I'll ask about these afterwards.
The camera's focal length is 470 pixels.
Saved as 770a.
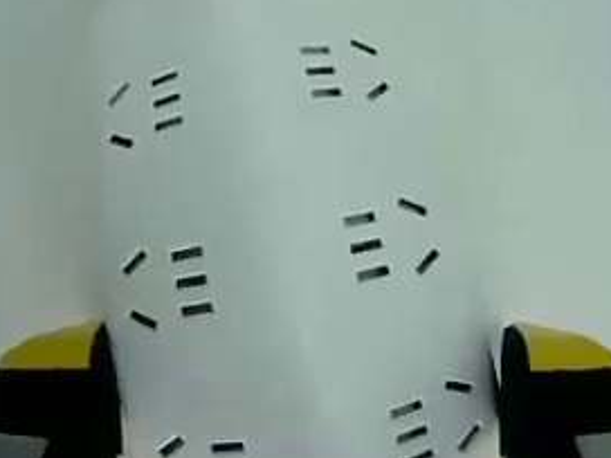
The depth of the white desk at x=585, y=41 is 14.8 centimeters.
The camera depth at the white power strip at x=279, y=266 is 10.4 centimeters.
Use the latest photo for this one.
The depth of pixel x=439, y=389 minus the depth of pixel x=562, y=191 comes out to -3.5 centimeters.
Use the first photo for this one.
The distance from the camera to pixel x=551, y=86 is 14.4 centimeters.
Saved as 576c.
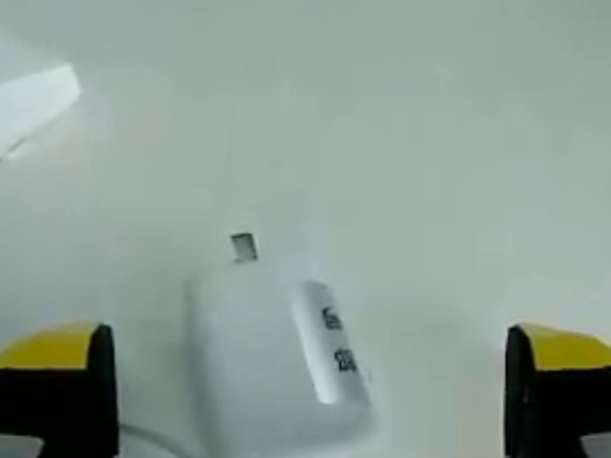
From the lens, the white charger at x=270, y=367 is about 9.6 centimeters away.
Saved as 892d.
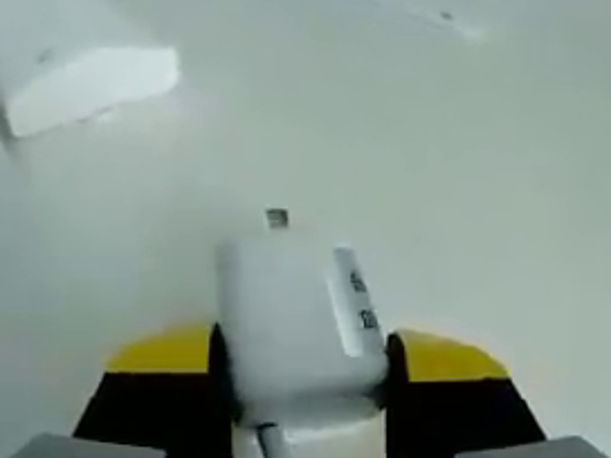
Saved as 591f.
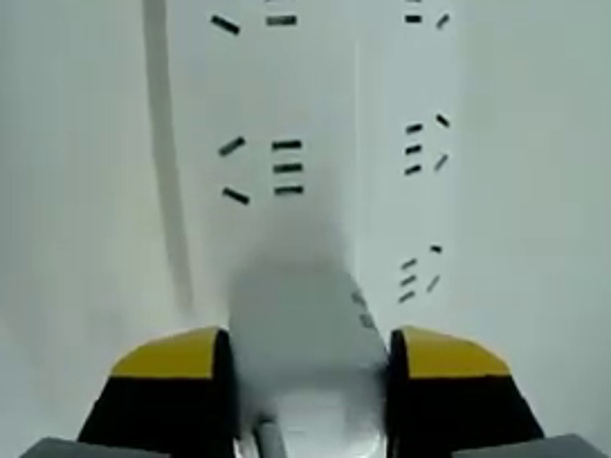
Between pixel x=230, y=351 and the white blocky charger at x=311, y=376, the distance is 1.9 centimeters.
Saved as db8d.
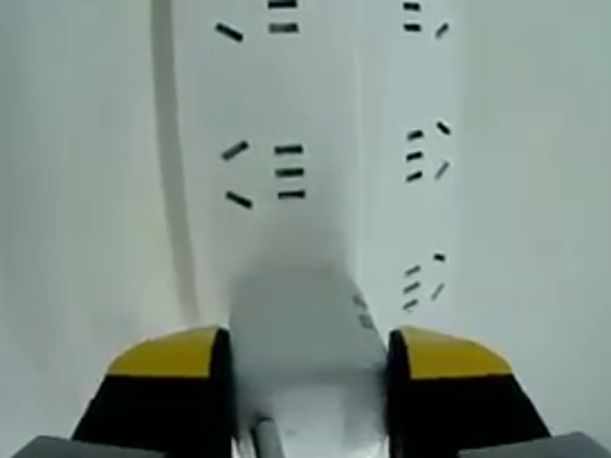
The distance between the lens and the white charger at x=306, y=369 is 9.6 centimeters.
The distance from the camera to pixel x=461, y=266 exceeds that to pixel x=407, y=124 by 6.5 centimeters.
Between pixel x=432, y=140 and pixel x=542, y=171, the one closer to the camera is pixel x=432, y=140.
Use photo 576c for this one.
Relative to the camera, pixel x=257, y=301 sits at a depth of 10.6 centimeters.
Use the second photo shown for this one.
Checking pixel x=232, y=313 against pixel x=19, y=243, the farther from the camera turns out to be pixel x=19, y=243.
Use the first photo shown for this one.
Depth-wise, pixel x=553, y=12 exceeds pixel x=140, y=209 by 4.0 centimeters.
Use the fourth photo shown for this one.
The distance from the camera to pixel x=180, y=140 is 12.5 centimeters.
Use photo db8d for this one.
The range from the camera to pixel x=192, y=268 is 15.7 centimeters.
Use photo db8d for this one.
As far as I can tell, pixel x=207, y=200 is 13.1 centimeters from the camera.
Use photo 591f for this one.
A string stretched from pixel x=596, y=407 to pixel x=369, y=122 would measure 39.6 centimeters.
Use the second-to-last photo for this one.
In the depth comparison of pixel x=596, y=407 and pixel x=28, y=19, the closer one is pixel x=28, y=19.
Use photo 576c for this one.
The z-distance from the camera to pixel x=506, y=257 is 15.1 centimeters.
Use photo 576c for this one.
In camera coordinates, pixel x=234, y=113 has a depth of 20.4 centimeters.
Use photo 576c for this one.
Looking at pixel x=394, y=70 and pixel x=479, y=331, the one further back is pixel x=394, y=70.
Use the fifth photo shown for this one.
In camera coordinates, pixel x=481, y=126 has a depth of 17.9 centimeters.
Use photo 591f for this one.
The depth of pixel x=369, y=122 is 12.6 centimeters.
